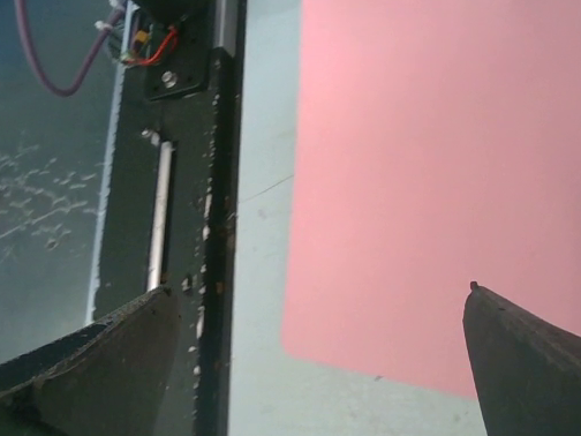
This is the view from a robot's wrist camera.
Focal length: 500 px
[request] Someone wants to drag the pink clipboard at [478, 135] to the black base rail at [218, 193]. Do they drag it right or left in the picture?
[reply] left
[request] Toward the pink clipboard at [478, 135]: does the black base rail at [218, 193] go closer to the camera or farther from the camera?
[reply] closer
